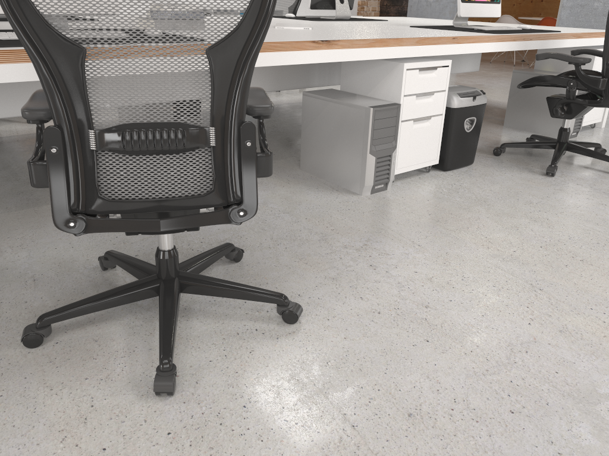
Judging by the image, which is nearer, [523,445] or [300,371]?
[523,445]

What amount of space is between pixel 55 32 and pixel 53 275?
103 cm

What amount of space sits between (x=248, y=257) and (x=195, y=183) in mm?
684

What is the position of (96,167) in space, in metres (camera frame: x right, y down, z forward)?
(-0.48, -0.08, 1.21)

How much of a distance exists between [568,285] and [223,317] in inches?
48.7

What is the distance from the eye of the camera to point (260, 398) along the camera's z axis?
1.32m

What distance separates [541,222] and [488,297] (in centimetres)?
83

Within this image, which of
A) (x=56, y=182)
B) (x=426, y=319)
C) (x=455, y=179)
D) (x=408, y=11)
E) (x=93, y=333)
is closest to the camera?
(x=56, y=182)

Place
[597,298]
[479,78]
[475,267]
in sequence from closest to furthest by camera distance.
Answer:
[597,298] → [475,267] → [479,78]

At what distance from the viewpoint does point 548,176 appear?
122 inches

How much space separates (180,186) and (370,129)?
57.9 inches

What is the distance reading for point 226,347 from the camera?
151cm

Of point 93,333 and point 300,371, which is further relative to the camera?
point 93,333

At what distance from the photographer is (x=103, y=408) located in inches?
49.9

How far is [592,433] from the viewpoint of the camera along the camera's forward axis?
1.24m

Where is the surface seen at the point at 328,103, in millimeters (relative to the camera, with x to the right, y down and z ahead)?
(126, -515, 2754)

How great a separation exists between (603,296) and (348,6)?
328 cm

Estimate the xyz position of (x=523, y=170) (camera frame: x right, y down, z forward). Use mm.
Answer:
(1330, -190, 3205)

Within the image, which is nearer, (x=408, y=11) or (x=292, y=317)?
(x=292, y=317)

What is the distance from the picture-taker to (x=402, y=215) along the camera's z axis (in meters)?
2.46

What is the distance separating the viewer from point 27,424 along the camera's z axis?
3.98ft

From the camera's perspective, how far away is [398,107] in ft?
8.67

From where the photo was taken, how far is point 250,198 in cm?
130
